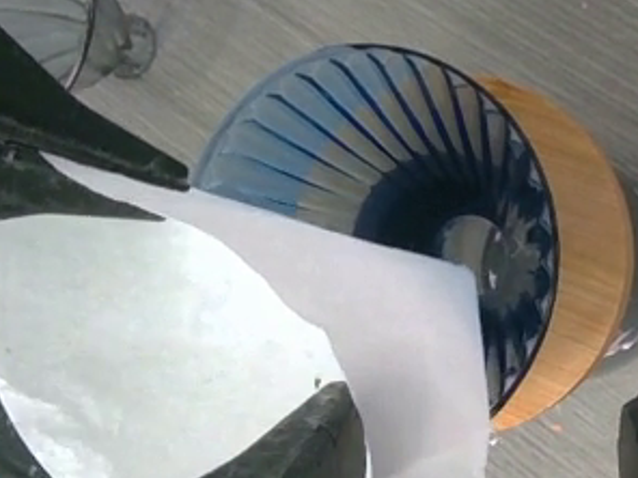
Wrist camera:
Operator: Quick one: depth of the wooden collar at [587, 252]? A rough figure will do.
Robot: 9in
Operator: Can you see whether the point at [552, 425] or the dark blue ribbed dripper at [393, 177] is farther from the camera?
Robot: the point at [552, 425]
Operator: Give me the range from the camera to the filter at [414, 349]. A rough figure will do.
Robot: 7in
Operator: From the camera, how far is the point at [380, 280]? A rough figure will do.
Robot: 7in
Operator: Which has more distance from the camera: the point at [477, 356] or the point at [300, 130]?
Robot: the point at [300, 130]
